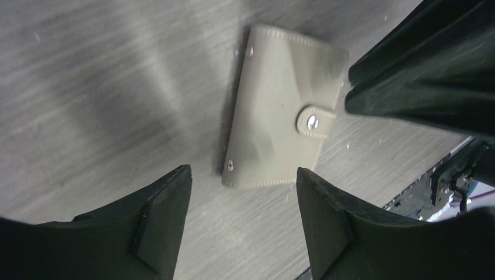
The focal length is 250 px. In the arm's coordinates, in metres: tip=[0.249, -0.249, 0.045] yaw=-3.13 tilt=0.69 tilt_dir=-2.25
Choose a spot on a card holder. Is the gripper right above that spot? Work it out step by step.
Card holder: pixel (294, 65)
Going straight down, the gripper lands at: (227, 158)
Error right in the picture ≈ 0.043 m
Error up in the picture ≈ 0.059 m
Picture right, in the arm's axes = (cos(yaw), sin(yaw)) = (cos(-3.13), sin(-3.13)) = (-1.000, -0.012)
Picture up, in the arm's axes = (-sin(yaw), cos(yaw)) = (0.012, -1.000)
Move = error right * picture right + error up * picture up = 0.043 * (-1.000, -0.012) + 0.059 * (0.012, -1.000) = (-0.042, -0.060) m
Target = tip + move = (0.249, -0.249) + (-0.042, -0.060) = (0.207, -0.309) m
Length of the move = sqrt((-0.042)^2 + (-0.060)^2) = 0.073 m
Lined up (within 0.02 m)? 0.073 >= 0.02, so no
